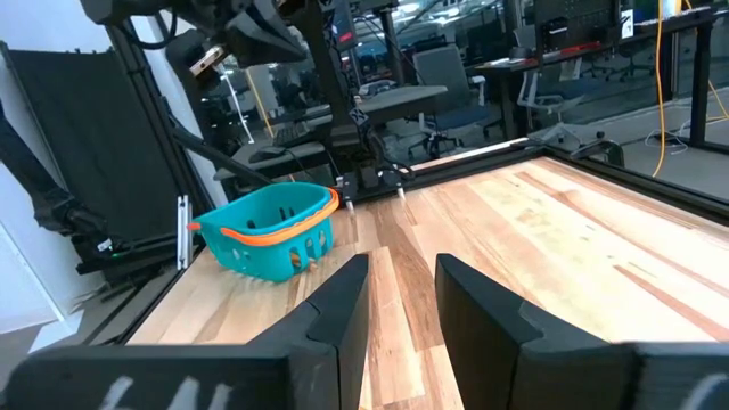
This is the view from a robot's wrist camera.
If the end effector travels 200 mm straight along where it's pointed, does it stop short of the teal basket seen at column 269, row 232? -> Yes
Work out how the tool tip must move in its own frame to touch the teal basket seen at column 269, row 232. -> 138 mm to the left; 139 mm down; 325 mm forward
